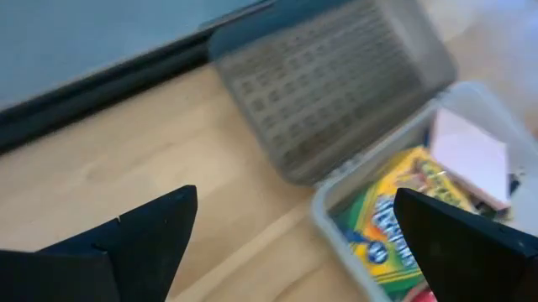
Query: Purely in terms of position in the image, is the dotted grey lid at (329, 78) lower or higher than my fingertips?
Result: higher
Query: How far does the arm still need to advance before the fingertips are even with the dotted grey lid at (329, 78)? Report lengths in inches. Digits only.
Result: 6.6
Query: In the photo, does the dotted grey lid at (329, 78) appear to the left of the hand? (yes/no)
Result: no
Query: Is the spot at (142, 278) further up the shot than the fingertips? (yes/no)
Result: no
